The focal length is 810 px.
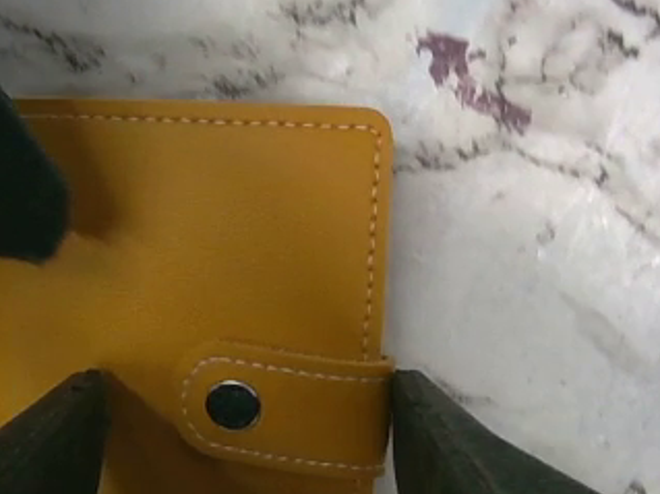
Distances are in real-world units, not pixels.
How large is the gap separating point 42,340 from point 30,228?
38mm

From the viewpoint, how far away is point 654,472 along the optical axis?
160mm

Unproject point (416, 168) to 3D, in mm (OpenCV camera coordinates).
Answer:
(16, -15, 156)

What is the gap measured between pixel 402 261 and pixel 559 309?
0.03 m

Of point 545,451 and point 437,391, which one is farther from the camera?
point 545,451

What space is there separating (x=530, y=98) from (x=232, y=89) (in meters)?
0.06

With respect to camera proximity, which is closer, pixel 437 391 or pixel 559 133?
pixel 437 391

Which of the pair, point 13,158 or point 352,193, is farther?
point 352,193

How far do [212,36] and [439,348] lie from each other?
0.07m

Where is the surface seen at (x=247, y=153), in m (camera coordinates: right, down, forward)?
(-0.015, -0.016, 0.145)

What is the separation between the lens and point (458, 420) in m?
0.12

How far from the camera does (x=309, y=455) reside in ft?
0.47

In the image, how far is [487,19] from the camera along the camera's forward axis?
153 mm

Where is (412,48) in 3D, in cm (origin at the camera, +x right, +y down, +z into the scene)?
(1.5, -3.7, 15.4)

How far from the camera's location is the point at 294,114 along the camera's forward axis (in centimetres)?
14.5

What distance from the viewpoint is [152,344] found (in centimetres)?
14.7

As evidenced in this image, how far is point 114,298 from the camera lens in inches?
5.80

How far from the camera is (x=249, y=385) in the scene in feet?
0.47

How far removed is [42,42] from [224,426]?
0.08 metres

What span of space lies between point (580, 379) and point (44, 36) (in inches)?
4.87

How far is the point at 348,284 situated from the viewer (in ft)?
0.48
